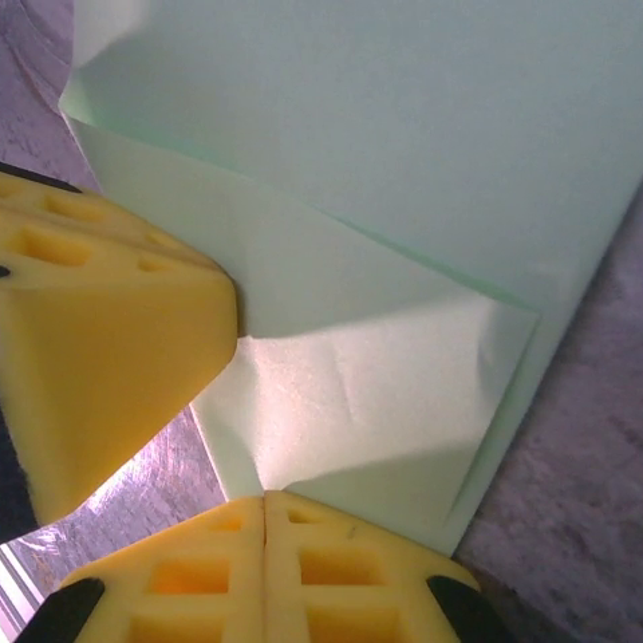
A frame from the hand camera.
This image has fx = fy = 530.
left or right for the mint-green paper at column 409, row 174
Right
